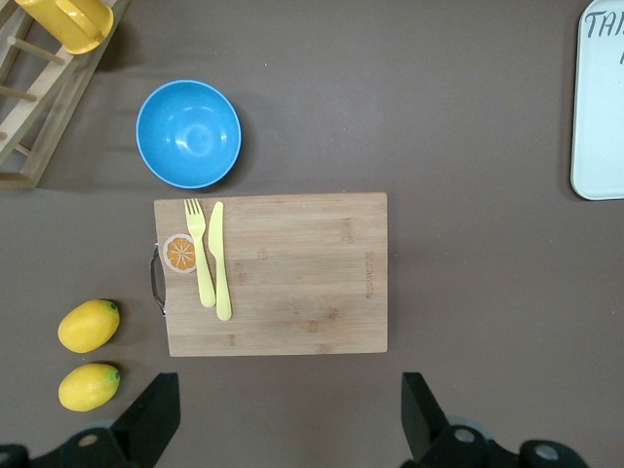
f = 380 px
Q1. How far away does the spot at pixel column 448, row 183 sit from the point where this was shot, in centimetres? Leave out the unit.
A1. 53.4

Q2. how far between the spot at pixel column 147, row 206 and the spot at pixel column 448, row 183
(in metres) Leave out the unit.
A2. 0.434

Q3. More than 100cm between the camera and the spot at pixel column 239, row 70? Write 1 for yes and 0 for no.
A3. 0

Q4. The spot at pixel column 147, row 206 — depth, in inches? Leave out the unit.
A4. 21.5

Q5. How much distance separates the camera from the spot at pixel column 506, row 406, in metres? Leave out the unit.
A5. 0.586

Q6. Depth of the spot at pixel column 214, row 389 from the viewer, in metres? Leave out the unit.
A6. 0.589

